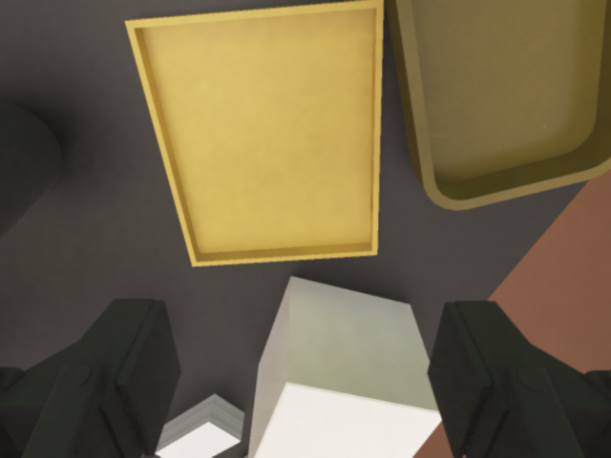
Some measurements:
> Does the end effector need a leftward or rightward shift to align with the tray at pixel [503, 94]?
Right!
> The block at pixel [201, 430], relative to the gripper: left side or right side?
I'd say left.
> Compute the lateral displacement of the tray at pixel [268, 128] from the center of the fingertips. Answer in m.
Probably 0.017 metres left.
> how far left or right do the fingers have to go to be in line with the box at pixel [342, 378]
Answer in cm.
From here, 1.7 centimetres right.
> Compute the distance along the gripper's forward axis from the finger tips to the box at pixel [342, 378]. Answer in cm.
Looks like 5.4 centimetres.
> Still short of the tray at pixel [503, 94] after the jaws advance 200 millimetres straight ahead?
No
